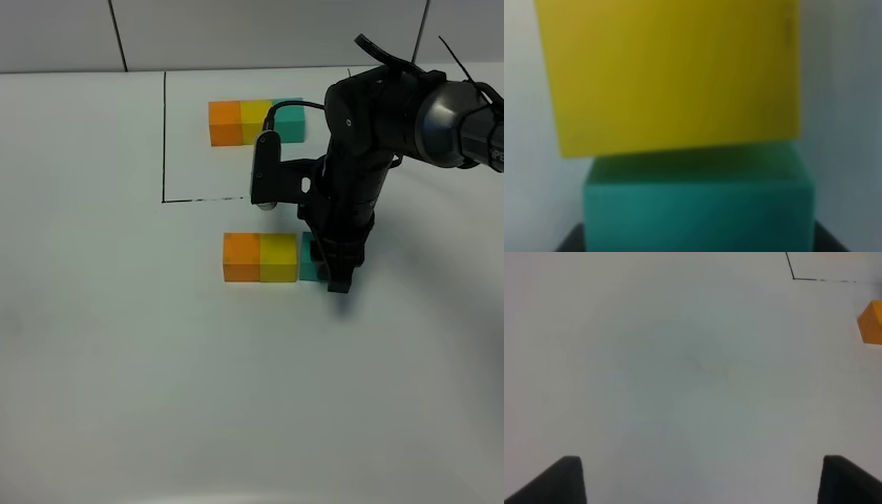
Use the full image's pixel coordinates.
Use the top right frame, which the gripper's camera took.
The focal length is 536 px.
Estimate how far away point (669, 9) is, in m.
0.093
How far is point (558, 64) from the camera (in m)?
0.095
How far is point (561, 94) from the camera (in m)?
0.097
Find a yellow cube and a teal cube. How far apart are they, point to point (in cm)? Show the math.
Yellow cube: at (666, 24), depth ≈ 9.4 cm
Teal cube: at (697, 244), depth ≈ 10.8 cm
Difference across the image ≈ 4.2 cm
Depth difference = 10.8 - 9.4 = 1.4 cm
Distance = √(difference across the image² + depth difference²) = √(4.2² + 1.4²) = 4.4 cm
